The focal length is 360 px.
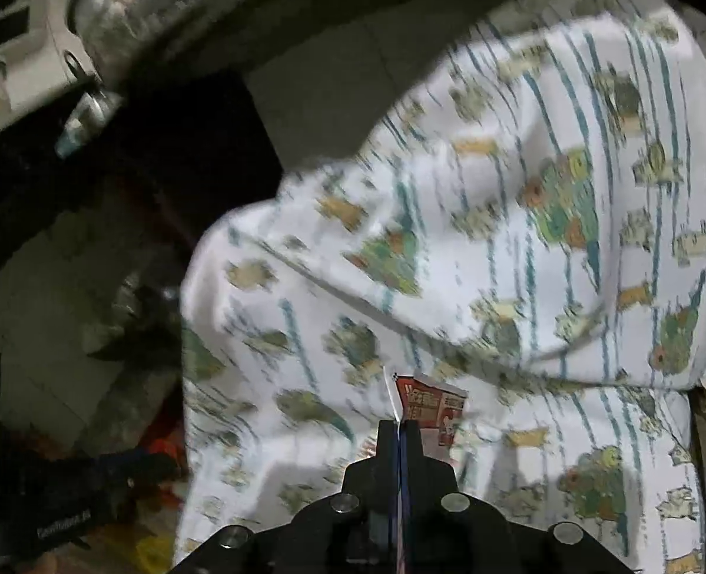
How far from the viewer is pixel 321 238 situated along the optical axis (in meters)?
0.283

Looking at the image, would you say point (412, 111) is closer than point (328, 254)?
No

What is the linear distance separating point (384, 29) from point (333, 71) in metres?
0.125

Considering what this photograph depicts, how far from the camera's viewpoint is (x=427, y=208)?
279 mm

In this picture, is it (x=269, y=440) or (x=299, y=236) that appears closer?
(x=299, y=236)

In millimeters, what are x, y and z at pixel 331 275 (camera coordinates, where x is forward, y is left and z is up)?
(266, 16, 9)

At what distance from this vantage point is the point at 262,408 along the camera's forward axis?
1.263ft

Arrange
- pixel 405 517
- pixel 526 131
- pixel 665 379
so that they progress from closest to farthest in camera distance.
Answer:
pixel 405 517 → pixel 526 131 → pixel 665 379

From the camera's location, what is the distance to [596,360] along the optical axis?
25.3 centimetres

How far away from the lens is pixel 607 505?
20.8 centimetres

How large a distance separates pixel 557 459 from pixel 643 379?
0.113m

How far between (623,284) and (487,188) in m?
0.141

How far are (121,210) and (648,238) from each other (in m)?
1.080

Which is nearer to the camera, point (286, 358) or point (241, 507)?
point (286, 358)

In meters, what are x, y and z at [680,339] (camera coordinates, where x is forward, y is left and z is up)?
(0.236, -0.309, -0.038)

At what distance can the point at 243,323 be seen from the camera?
0.297 metres

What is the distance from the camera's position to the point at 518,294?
26.1 cm

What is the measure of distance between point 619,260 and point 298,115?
63.7cm

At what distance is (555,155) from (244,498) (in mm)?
469

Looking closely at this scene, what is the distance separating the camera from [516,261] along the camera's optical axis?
25.9 centimetres

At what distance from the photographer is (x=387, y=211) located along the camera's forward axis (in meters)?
0.299

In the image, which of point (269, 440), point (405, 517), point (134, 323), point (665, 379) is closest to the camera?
point (405, 517)

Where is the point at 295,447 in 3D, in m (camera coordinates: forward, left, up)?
(0.405, 0.074, -0.191)
